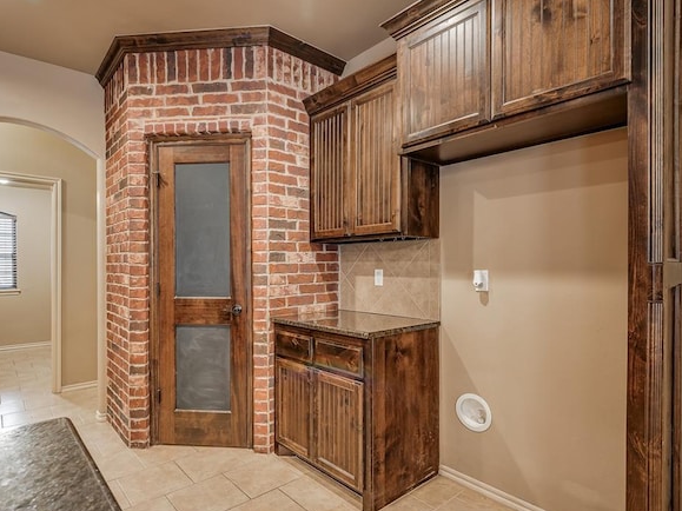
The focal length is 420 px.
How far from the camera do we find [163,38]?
9.38 ft

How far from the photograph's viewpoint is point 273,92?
2896 millimetres

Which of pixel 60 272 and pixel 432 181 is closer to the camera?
pixel 432 181

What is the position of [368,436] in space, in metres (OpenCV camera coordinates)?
(0.14, 0.95, 2.17)

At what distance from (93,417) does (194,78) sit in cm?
288

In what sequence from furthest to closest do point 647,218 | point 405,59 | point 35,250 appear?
point 35,250, point 405,59, point 647,218

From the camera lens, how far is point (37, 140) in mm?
4402

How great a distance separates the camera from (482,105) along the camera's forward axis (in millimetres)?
1882

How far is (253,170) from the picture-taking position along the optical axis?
287 cm

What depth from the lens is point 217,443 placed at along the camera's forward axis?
288cm

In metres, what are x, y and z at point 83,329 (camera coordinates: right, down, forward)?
(-2.72, 0.78, 4.35)

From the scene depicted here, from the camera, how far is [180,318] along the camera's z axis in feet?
9.63

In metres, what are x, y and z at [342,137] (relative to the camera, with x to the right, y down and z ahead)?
(0.01, -0.78, 2.77)

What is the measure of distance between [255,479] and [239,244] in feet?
4.91

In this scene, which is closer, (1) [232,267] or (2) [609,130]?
(2) [609,130]

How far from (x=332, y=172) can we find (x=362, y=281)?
2.66ft

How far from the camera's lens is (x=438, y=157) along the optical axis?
239 centimetres

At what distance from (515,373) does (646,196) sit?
121 centimetres

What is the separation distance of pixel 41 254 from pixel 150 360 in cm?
477

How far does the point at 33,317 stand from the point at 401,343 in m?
6.37

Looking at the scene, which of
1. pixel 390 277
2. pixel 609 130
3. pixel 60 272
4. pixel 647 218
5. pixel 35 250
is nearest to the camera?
pixel 647 218

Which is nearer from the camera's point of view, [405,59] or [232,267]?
[405,59]

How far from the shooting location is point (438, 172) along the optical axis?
8.48 ft
